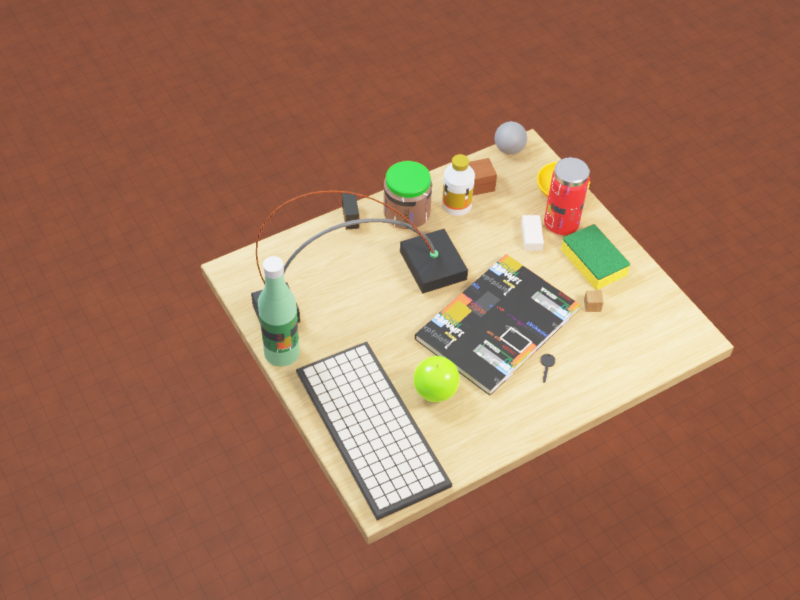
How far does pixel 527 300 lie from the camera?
1.989m

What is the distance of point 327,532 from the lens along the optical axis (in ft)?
9.058

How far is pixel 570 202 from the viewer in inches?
79.82

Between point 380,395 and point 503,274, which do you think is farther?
point 503,274

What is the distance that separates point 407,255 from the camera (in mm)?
2027

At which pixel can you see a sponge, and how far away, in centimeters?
(595, 256), 203.1 centimeters

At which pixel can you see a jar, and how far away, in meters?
[408, 193], 2.028 meters

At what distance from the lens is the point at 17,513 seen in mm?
2774

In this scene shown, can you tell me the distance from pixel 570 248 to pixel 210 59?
209.7 cm

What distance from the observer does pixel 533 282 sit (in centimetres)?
201.4

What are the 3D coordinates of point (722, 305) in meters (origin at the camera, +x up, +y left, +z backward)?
(-0.015, -0.898, -3.210)

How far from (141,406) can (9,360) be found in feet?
1.284

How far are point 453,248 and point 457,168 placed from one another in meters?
0.143

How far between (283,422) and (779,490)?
1.251 metres

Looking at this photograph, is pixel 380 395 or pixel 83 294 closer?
pixel 380 395

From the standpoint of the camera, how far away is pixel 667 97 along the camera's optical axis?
3.729 metres

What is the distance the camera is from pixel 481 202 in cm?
214.9

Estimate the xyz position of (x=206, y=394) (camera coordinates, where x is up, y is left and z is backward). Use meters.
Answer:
(-0.245, 0.502, -2.993)

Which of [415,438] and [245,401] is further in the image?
[245,401]
